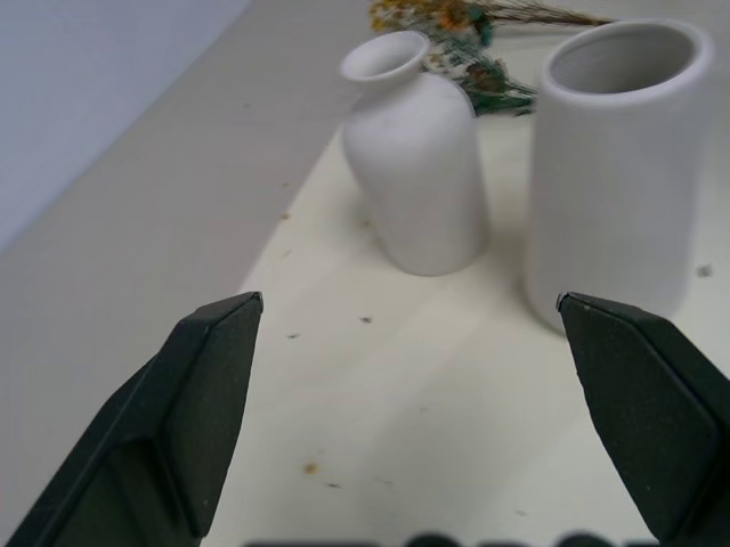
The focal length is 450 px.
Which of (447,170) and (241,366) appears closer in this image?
(241,366)

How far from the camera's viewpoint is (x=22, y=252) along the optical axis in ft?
1.450

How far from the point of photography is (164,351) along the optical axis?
0.071 meters

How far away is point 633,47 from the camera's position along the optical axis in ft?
0.551

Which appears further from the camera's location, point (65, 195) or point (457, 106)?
point (65, 195)

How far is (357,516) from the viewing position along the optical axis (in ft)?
0.668

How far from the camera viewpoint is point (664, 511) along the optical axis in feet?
0.230

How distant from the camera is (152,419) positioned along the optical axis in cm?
6.0

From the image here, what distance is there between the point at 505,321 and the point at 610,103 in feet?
0.434

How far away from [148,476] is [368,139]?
18.4 centimetres

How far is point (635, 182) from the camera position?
0.156 m

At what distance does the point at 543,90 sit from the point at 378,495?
185 millimetres

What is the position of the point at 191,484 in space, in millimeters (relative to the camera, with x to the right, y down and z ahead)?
(-26, 32, 67)

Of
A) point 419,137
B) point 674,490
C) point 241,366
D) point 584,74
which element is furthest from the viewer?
point 419,137

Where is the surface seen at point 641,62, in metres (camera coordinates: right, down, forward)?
(0.105, -0.082, 0.170)

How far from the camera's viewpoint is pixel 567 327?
10.3cm

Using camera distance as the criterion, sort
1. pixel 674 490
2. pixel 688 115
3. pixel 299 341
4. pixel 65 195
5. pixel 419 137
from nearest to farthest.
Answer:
pixel 674 490 → pixel 688 115 → pixel 419 137 → pixel 299 341 → pixel 65 195

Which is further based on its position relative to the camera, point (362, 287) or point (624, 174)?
point (362, 287)

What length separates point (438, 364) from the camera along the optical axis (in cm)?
24.3

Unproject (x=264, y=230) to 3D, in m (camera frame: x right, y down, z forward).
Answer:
(-0.081, -0.036, 0.357)

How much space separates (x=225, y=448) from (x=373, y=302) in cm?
20.3

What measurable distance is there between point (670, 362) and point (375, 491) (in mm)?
171

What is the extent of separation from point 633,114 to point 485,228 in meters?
0.130
